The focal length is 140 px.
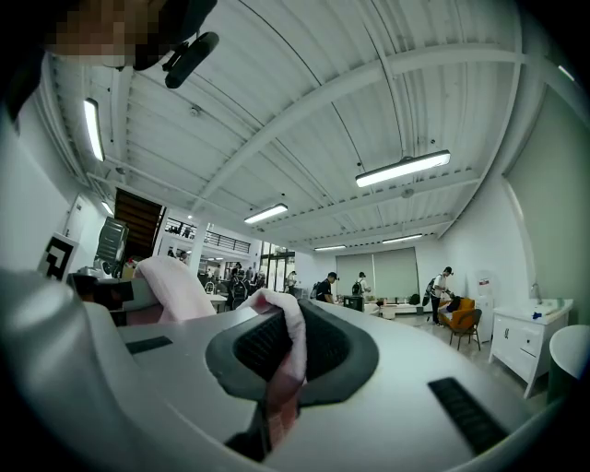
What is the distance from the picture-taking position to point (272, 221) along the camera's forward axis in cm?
388.0

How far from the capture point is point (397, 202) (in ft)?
8.222

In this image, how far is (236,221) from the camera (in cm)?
392.4

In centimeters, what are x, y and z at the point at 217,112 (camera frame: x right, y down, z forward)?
(-86.4, -129.1, 114.0)

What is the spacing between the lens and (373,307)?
4.277 metres

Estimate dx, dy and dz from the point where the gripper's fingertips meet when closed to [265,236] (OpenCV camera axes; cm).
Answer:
(-98.1, 13.0, 428.9)

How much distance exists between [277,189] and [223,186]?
104.6 cm

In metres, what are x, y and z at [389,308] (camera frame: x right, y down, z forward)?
(3.303, 2.750, 4.038)

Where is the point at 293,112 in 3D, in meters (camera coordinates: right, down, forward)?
(-0.022, -1.082, 1.050)

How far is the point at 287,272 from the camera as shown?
4935 millimetres

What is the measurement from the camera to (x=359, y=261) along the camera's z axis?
5023 mm

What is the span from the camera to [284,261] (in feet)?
16.726

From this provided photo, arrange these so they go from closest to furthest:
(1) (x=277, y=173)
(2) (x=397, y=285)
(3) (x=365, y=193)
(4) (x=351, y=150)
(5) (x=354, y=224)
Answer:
(4) (x=351, y=150) → (1) (x=277, y=173) → (3) (x=365, y=193) → (5) (x=354, y=224) → (2) (x=397, y=285)

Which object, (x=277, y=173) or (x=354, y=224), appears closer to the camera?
(x=277, y=173)

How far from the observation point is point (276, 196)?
2712 mm

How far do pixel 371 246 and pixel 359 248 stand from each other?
1.603 ft

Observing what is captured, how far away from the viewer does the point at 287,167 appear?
1958 mm

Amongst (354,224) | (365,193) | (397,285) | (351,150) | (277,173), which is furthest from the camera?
(397,285)

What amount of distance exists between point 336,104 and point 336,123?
0.220m

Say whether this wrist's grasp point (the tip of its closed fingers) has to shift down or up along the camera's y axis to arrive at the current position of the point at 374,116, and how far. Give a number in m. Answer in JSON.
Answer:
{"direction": "up", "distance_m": 1.247}

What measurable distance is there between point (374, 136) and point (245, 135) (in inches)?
60.62

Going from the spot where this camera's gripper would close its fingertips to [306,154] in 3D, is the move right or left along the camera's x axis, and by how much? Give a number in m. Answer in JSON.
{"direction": "right", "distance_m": 0.145}

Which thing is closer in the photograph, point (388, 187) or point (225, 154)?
point (225, 154)

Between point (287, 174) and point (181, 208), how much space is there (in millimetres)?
2765

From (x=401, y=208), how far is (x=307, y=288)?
150.86 inches

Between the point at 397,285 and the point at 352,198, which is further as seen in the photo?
the point at 397,285

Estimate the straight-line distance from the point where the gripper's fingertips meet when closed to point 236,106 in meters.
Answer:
1.777
